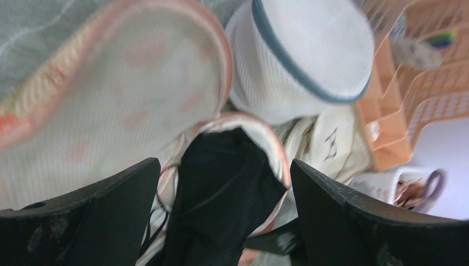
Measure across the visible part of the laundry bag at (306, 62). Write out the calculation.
Actual size ≈ 15.6 cm
Edge pixels: (234, 62), (372, 62)
Size in the image = 372 - 234 = 138 px
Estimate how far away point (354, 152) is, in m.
0.469
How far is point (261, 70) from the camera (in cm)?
21.7
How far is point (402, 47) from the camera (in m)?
0.391
